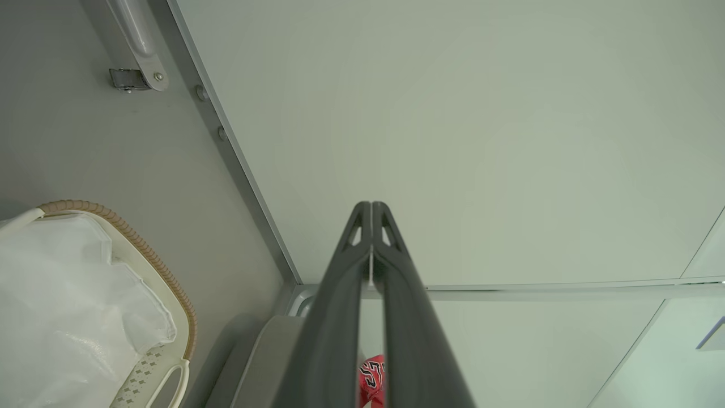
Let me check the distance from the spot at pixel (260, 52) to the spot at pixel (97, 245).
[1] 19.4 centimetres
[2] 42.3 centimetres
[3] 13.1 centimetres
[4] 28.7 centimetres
2
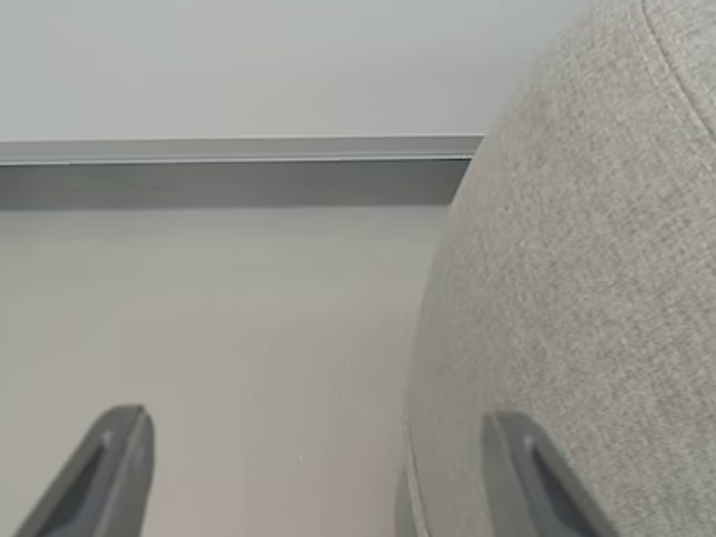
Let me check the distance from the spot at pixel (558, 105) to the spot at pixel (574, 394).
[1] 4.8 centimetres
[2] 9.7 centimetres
2
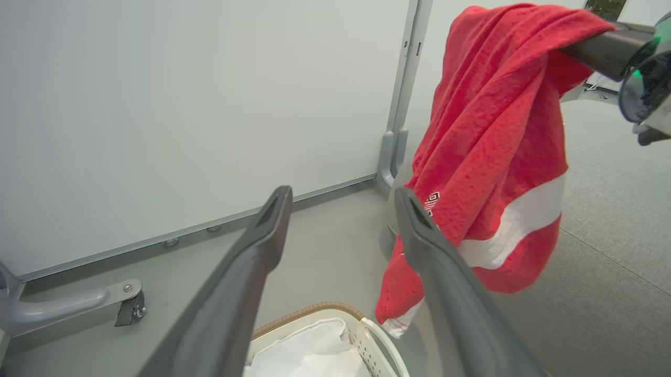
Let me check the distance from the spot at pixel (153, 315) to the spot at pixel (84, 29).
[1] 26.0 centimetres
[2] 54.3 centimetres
2
